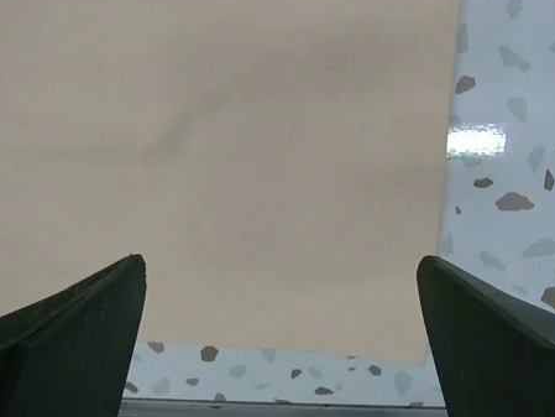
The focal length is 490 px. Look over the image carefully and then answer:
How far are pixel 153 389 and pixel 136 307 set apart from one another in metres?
0.259

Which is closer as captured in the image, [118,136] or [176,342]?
[118,136]

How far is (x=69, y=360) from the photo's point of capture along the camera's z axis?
0.321ft

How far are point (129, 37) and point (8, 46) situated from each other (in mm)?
74

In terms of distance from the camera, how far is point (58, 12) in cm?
27.0

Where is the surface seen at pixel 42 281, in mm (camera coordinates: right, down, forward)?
(-165, 51, 343)

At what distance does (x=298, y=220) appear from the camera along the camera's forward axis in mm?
300

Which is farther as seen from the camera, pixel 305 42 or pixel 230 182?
pixel 230 182

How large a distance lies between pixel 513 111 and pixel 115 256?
0.260m

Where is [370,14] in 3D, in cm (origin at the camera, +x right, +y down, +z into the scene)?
(4.8, -10.0, 25.0)

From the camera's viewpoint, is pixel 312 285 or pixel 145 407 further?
pixel 145 407

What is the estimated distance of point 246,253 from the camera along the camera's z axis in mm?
313

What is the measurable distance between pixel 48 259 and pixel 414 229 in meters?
0.245

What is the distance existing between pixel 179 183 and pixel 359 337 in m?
0.156

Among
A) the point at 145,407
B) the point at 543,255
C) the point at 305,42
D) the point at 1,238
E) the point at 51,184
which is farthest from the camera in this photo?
the point at 145,407

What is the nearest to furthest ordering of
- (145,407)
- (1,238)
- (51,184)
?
1. (51,184)
2. (1,238)
3. (145,407)

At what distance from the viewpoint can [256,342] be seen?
1.116ft

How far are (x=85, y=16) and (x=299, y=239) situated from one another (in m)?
0.177

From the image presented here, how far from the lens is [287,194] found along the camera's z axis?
0.966ft

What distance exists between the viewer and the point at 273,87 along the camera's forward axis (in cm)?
27.1

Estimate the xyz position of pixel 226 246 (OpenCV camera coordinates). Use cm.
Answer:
(-3.2, 2.5, 31.3)

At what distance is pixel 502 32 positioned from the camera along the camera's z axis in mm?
245

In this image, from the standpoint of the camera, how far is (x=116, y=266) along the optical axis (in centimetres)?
13.2
